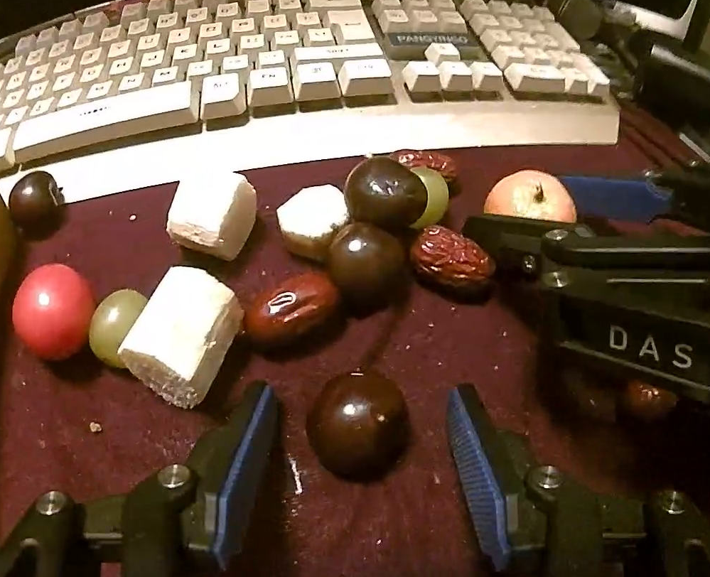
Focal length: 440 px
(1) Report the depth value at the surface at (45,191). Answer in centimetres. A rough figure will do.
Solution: 16 cm
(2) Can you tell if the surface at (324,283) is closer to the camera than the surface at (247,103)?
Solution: yep
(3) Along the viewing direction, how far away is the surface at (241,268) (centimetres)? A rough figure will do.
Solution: 15 cm
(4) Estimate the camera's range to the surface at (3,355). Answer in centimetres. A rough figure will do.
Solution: 13 cm
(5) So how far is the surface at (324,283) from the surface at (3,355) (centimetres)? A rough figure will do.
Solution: 13 cm
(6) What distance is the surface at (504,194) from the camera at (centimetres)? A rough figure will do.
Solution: 14 cm
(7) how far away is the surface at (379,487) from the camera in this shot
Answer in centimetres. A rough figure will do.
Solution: 11 cm
